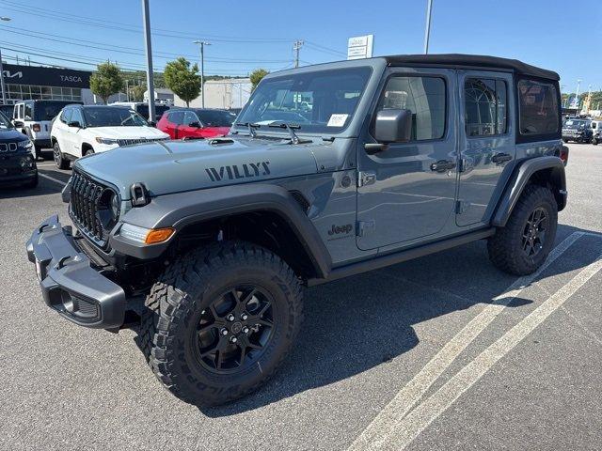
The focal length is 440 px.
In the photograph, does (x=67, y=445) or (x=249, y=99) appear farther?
(x=249, y=99)

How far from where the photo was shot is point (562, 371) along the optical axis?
2.83 metres

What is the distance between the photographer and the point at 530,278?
440 centimetres

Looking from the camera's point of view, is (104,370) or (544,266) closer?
(104,370)

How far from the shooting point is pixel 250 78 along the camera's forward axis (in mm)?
48250

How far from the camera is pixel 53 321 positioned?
11.0 ft

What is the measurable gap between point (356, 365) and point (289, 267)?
82 cm

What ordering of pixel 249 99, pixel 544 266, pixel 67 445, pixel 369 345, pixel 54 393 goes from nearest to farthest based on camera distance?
1. pixel 67 445
2. pixel 54 393
3. pixel 369 345
4. pixel 249 99
5. pixel 544 266

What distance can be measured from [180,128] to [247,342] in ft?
33.9

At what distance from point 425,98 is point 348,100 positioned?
2.19ft

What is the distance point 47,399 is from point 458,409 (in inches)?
90.4

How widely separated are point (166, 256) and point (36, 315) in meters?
1.61

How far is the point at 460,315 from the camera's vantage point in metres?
3.61

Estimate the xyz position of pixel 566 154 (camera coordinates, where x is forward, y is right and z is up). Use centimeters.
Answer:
(467, 279, 75)

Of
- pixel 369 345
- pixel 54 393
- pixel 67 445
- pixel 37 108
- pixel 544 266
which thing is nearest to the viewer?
pixel 67 445

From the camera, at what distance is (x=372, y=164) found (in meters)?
2.92

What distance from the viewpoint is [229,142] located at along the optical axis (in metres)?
3.04

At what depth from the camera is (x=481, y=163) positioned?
3.71 m

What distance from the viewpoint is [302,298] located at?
107 inches

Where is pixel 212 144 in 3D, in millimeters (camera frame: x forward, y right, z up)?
(2988, -597, 547)

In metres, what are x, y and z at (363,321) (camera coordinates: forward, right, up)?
(3.49, 0.49, -0.76)

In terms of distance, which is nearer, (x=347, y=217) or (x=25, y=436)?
(x=25, y=436)

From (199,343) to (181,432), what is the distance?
0.45 meters
